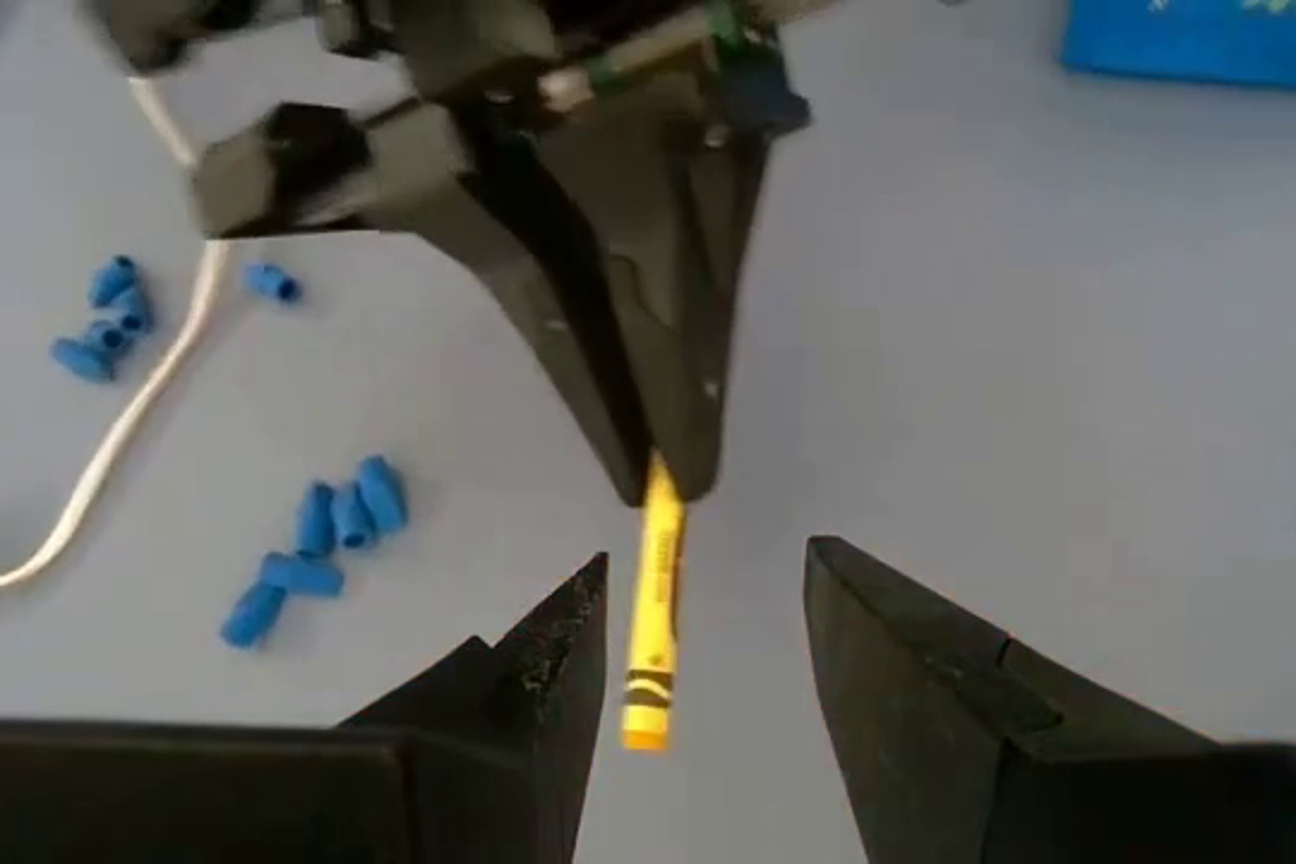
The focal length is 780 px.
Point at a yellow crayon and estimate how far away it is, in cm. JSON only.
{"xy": [654, 613], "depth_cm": 14.8}
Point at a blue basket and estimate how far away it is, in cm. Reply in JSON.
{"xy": [1273, 44], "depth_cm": 23.1}
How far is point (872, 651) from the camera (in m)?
0.081
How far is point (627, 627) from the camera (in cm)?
23.0
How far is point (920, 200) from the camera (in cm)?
26.0
